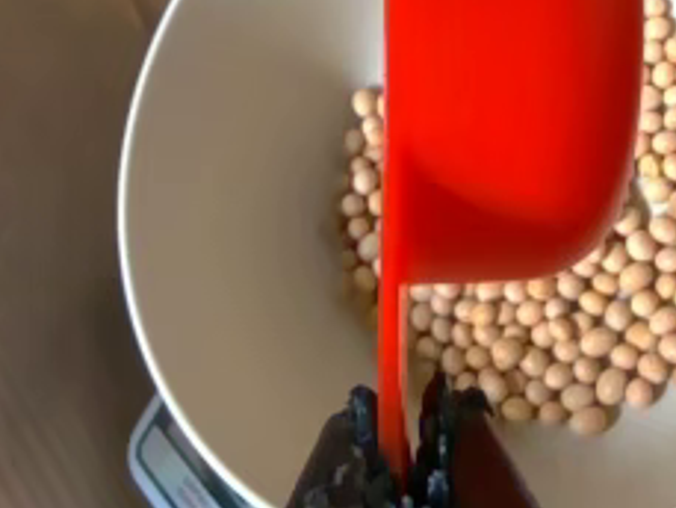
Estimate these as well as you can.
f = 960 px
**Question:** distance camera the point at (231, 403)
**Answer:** Approx. 21.9 centimetres.

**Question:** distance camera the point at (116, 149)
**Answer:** Approx. 37.7 centimetres.

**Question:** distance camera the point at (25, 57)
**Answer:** Approx. 41.8 centimetres.

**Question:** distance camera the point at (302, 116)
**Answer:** Approx. 26.1 centimetres.

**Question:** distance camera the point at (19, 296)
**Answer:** Approx. 39.0 centimetres.

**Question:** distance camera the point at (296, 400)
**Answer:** Approx. 23.2 centimetres.

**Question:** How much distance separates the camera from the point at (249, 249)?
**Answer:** Approx. 25.1 centimetres.

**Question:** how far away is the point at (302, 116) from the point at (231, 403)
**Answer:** Approx. 8.3 centimetres.

